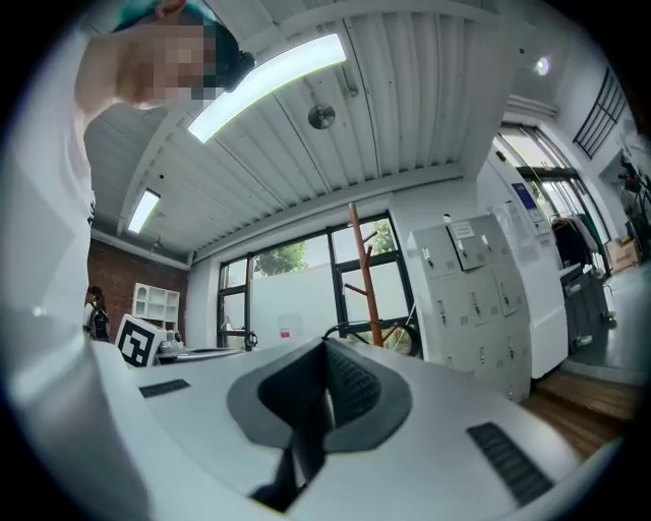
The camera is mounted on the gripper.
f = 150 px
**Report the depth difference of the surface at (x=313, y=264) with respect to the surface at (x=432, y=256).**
approx. 1.24 m

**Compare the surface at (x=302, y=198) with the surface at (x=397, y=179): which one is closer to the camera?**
the surface at (x=397, y=179)

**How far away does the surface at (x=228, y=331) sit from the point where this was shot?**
approx. 2.56 m

